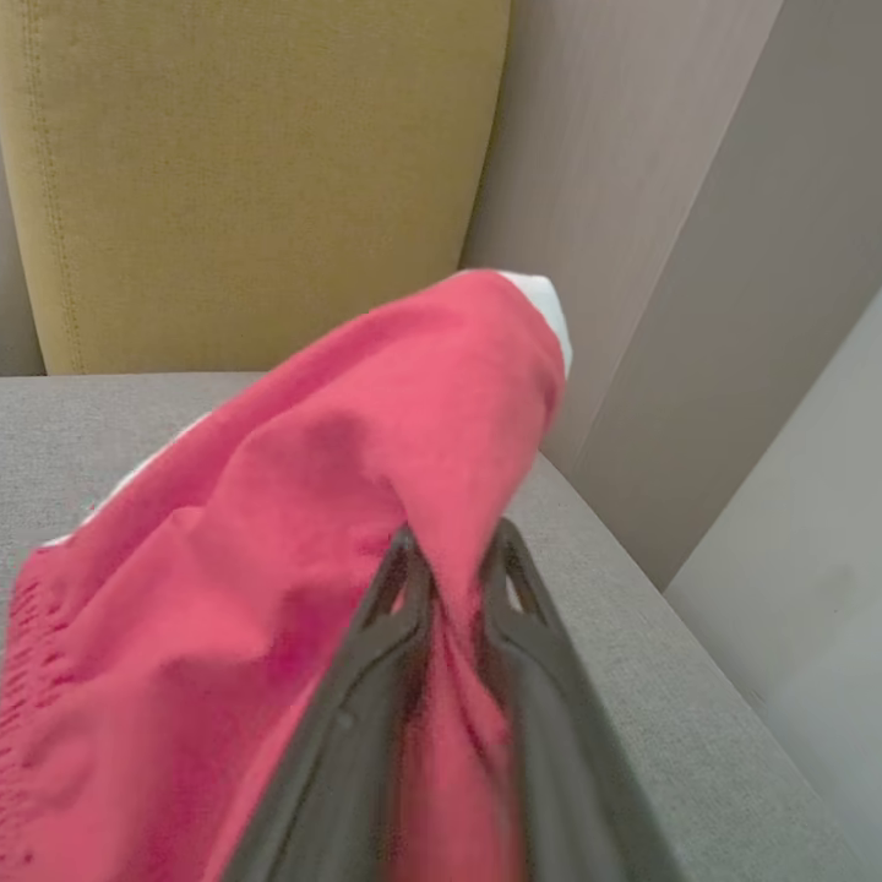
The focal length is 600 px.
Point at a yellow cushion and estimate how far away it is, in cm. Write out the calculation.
Position in the image: (240, 172)
Opposite edges: (9, 187), (480, 187)
Size in pixels = 480 − 9 = 471 px
Actual size ≈ 29.8 cm
Distance = focal length × actual size ÷ size in pixels = 600 × 29.8 ÷ 471 = 38.0 cm
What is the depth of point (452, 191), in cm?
42.8
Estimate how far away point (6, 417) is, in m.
0.277
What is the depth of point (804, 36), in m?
0.270
